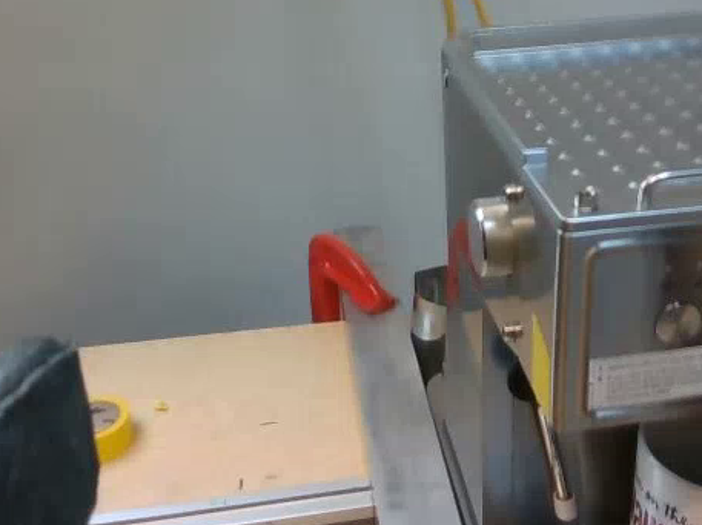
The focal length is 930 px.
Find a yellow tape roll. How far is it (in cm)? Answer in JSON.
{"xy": [111, 429], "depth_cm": 70.9}
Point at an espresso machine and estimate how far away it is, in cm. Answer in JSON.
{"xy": [659, 177], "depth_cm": 35.5}
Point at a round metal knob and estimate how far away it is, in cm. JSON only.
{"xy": [501, 232], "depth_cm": 41.8}
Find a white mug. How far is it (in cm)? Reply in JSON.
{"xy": [679, 487], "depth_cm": 46.9}
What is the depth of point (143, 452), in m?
0.716
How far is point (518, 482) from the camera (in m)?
0.542
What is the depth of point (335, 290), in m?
0.853
